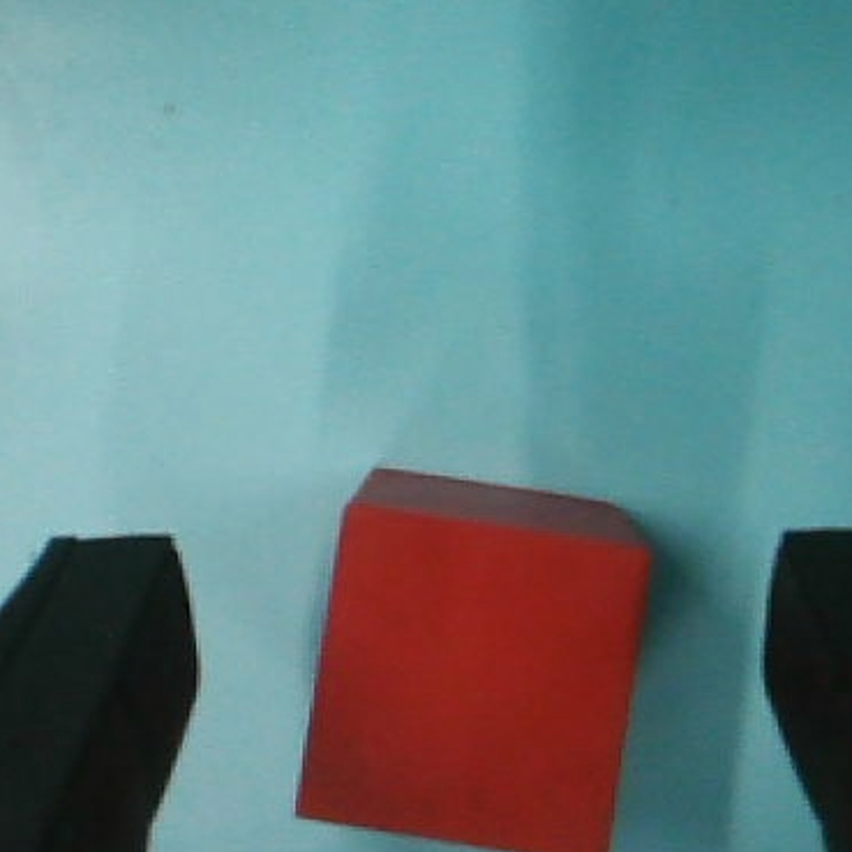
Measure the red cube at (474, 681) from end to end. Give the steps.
Real size ≈ 4.5 cm
Opposite edges: (449, 842), (506, 488)
Apparent size = sqrt((506 - 449)^2 + (842 - 488)^2) = 359 px
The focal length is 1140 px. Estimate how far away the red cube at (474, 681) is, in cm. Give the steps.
Distance from the camera = focal length * real size / apparent size = 1140 * 4.5 / 359 = 14.3 cm
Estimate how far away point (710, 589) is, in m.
0.170
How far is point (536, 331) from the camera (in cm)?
17.2
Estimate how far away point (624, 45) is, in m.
0.171
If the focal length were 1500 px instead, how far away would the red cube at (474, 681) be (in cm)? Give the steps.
Distance from the camera = focal length * real size / apparent size = 1500 * 4.5 / 359 = 18.8 cm
